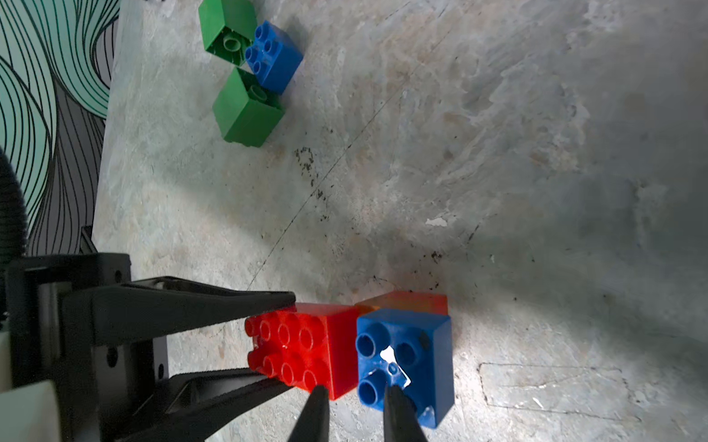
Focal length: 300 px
1. Of the surface at (92, 192) and the surface at (108, 133), which sits deeper in the scene?
the surface at (92, 192)
2. Estimate the camera's range to the surface at (117, 371). Measure in meters.
approximately 0.120 meters
3. Does the camera see the surface at (44, 313) from a shorter distance than the surface at (222, 79)? Write 1 for yes and 0 for no.
1
4. Estimate the true distance between the surface at (44, 313) and the surface at (222, 79). Measure in meters.
approximately 0.234 meters
5. From this vantage point, how far off is the surface at (81, 63)? Measure in meters.
approximately 0.482 meters
6. what is distance of the surface at (612, 122) to the camera
Measure in meters.
approximately 0.124 meters
7. Roughly how far is the surface at (108, 133) from the surface at (81, 63) in the actual scene? Measure in meters.
approximately 0.118 meters
